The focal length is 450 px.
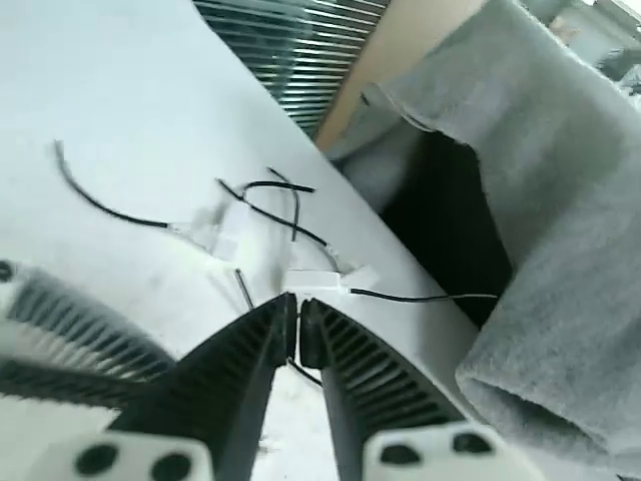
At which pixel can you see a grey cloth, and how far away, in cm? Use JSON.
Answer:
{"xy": [562, 252], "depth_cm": 32.1}

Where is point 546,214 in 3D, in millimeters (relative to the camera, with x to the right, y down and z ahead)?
(170, -14, 337)

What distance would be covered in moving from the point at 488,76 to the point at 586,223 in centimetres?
14.4

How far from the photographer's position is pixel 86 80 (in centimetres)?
46.5

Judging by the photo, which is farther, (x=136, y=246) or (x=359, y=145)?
(x=359, y=145)

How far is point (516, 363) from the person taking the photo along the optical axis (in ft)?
1.087

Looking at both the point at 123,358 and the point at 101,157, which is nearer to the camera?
the point at 123,358

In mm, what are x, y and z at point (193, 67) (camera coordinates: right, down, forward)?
(-152, -208, 572)

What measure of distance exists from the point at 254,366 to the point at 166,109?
0.448 m

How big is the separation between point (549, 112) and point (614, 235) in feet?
0.343

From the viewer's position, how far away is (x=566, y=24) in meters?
1.265

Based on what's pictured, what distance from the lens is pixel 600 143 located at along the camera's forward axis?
0.319 meters

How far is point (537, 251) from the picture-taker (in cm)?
33.2

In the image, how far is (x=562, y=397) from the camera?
1.027ft

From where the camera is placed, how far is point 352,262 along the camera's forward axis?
0.461 metres

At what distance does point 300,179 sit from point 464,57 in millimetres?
211

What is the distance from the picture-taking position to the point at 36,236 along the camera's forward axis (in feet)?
1.080

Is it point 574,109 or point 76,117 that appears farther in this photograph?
point 76,117
